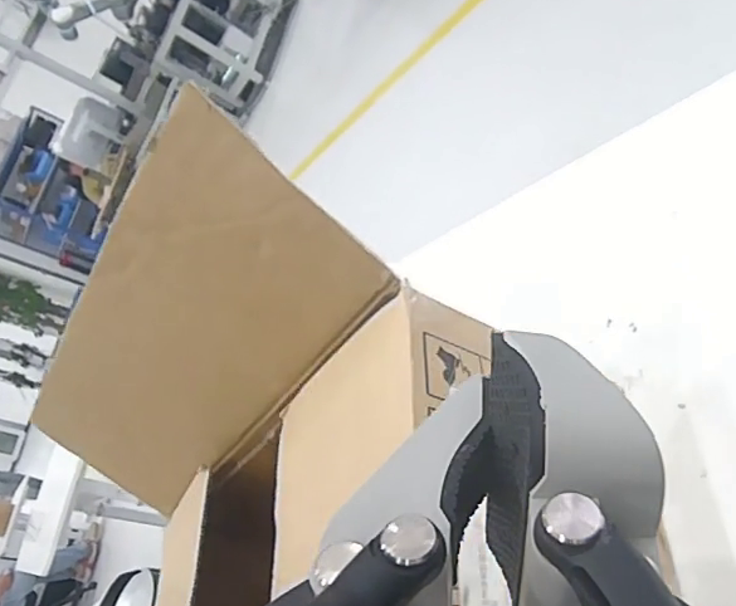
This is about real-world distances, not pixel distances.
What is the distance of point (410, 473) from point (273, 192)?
0.650 feet

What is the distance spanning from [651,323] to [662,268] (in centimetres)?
3.5

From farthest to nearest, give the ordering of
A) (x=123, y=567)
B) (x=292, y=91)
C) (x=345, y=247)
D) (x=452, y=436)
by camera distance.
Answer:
(x=292, y=91) → (x=123, y=567) → (x=345, y=247) → (x=452, y=436)

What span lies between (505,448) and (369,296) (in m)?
0.19

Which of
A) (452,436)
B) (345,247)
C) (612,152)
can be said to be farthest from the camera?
(612,152)

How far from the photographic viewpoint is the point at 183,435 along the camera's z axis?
370 millimetres

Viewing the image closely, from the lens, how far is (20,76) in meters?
5.80

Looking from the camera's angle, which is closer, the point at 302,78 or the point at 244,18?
the point at 302,78

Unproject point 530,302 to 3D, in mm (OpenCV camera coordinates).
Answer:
(116, -1, 434)

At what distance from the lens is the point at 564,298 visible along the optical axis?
40.3 centimetres

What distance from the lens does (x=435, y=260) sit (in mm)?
579

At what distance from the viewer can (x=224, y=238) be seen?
0.30 metres

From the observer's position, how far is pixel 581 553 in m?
0.07

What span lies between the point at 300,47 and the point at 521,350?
457.2cm

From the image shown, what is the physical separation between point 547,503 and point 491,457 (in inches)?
1.12

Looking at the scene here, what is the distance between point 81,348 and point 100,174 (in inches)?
220.29

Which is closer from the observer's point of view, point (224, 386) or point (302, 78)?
point (224, 386)

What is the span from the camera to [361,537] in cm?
8.8

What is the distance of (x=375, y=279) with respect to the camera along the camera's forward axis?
0.28m

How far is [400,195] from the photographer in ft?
7.21

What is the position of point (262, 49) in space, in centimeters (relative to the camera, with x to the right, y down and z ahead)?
(-75.6, -184.4, 490.3)

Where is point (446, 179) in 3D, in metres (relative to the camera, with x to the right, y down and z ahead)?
(0.240, -0.388, 1.955)

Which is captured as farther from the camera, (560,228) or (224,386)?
(560,228)
